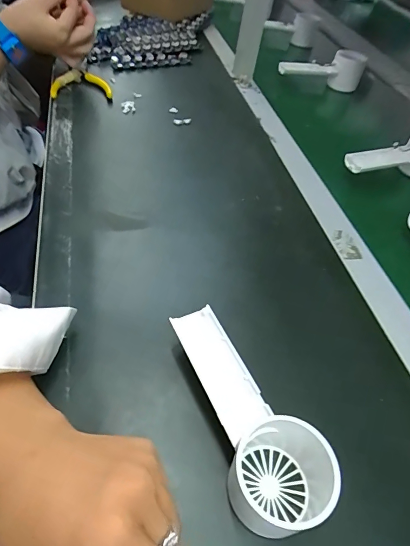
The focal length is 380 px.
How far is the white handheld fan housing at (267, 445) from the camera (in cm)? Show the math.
Edge pixels: (206, 305), (284, 538)
Physical size ≈ 17.0 cm
Size in pixels = sqrt((284 - 206)^2 + (538 - 305)^2) = 246 px
Depth = focal length * physical size / size in pixels = 380 * 17.0 / 246 = 26.3 cm
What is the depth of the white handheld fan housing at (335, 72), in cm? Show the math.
Edge pixels: (279, 62), (358, 85)
Physical size ≈ 13.7 cm
Size in pixels = sqrt((358 - 279)^2 + (85 - 62)^2) = 82 px
Depth = focal length * physical size / size in pixels = 380 * 13.7 / 82 = 63.5 cm
